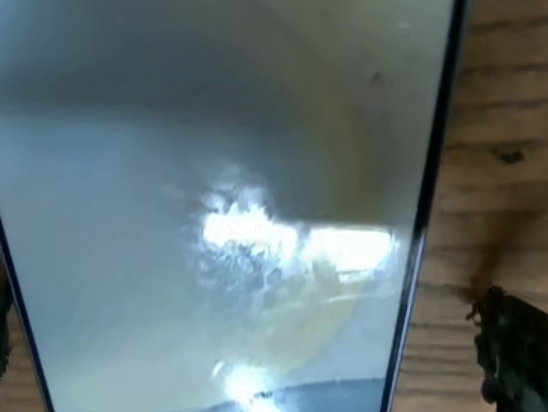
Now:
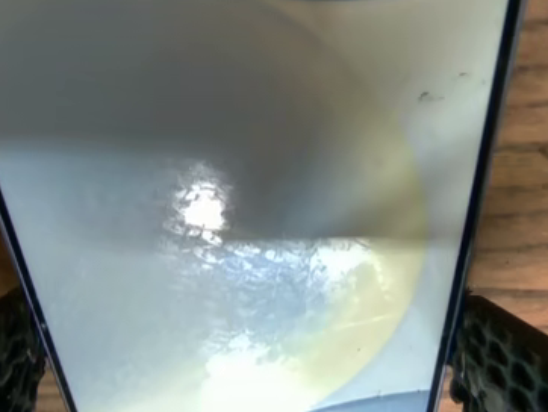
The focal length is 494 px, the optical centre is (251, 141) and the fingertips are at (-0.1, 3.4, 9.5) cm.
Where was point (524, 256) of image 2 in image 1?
[481, 256]
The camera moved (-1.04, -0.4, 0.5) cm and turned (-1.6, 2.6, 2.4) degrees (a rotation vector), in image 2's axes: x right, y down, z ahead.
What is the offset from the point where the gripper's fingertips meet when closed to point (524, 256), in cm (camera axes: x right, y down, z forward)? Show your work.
Match in image 1: (481, 256)
Lens distortion: small
Without the rotation = (481, 256) rotated by (1.6, -2.6, -2.4) degrees = (457, 230)
Shift in x = 457 − 524 = -67 px
Pixels from centre = 457 − 251 = 206 px
Depth = (focal length × move right − pixels from centre × move ahead) / shift = (494 × (-1.04) − 206 × 0.5) / (-67) = (-513.76 − 103) / (-67) = -616.76 / (-67) = 9.2 cm
Right of the camera = (x − centre x) × depth / focal length = (524 − 251) × 9.2 / 494 = 5.1 cm
Down from the camera = (y − centre y) × depth / focal length = (256 − 141) × 9.2 / 494 = 2.1 cm
From the fingertips = (right, down, depth) − fingertips = (5.1, 2.1, 9.2) − (-0.1, 3.4, 9.5) = (5.2, -1.3, -0.3) cm
Would closing now pinch that exact spot? no
